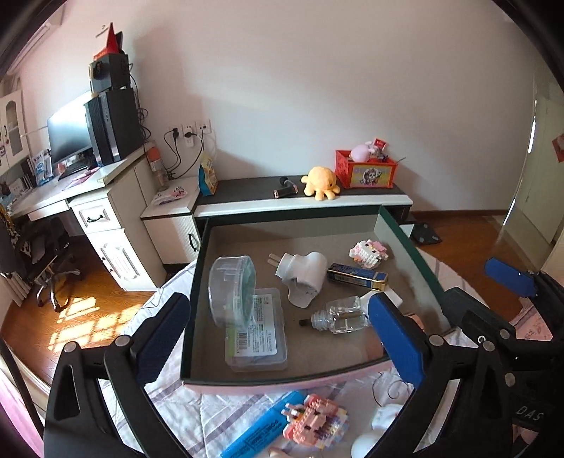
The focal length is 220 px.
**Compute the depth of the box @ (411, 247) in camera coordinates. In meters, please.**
About 0.248 m.

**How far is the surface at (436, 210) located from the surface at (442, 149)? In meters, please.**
About 0.577 m.

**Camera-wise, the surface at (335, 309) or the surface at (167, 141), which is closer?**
The surface at (335, 309).

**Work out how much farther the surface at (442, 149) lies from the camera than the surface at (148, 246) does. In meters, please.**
About 0.182 m.

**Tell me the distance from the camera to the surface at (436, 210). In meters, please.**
About 1.538 m.

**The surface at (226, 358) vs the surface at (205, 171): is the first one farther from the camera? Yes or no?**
No.

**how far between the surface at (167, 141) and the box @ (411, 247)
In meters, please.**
About 1.257 m.

